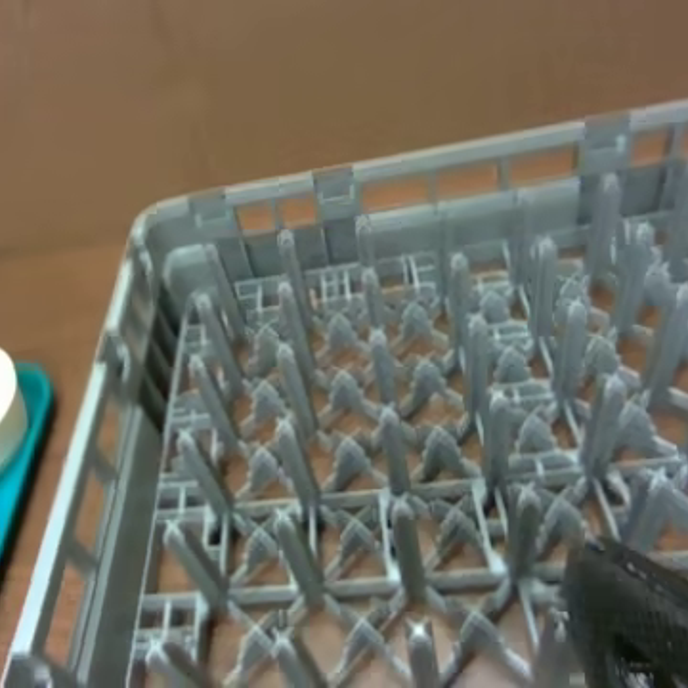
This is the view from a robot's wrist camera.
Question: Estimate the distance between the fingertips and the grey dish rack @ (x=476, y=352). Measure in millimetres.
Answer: 276

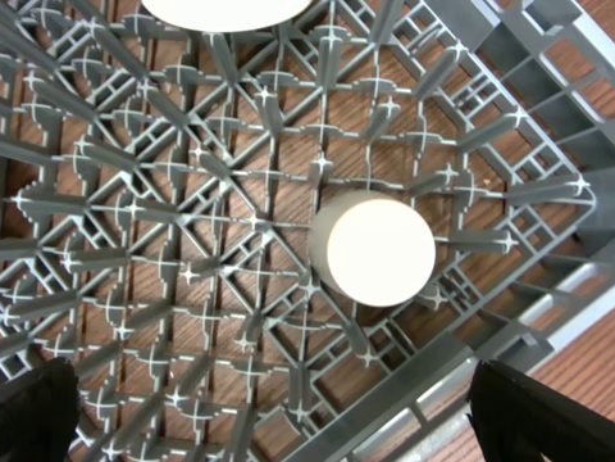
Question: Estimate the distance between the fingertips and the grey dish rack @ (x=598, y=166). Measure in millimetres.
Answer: 324

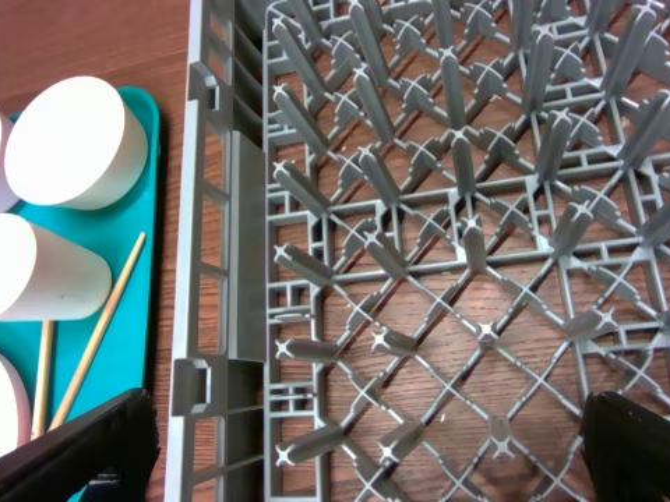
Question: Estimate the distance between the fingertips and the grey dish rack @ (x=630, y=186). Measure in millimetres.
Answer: 269

